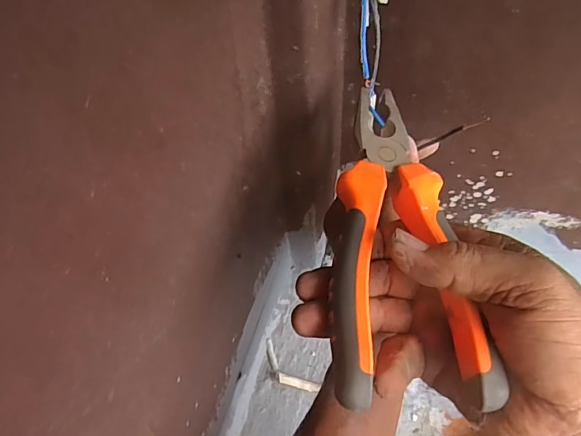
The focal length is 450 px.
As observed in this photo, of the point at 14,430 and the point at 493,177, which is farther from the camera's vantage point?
the point at 493,177

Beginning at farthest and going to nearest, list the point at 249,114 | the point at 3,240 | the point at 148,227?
1. the point at 249,114
2. the point at 148,227
3. the point at 3,240

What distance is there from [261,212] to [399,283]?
0.460 ft

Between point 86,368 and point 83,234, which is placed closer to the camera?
point 83,234

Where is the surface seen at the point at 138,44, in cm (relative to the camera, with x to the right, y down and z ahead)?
(-5.7, -6.5, 16.7)

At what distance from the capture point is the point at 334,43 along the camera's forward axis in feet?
1.02

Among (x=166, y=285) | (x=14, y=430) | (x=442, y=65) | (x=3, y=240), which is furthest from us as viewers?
(x=442, y=65)

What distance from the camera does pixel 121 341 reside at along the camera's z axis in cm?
20.5

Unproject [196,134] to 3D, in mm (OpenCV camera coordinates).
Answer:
(-47, -42, 225)

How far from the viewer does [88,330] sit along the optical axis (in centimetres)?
17.9

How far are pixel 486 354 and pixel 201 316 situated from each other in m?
0.17

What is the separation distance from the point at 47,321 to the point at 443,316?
187 millimetres

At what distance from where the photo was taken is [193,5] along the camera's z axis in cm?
19.6

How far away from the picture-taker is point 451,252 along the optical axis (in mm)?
211

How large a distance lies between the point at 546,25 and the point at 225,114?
0.675 feet

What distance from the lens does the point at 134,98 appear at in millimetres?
172

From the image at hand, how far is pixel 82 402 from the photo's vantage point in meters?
0.19

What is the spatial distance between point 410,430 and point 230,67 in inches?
17.46

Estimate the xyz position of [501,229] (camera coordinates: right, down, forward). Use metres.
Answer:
(0.204, 0.011, 0.430)

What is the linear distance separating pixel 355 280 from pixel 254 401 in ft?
0.93

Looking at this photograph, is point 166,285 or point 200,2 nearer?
point 200,2

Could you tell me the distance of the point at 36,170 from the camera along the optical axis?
0.14 meters

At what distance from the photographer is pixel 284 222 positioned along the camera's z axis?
0.41 meters
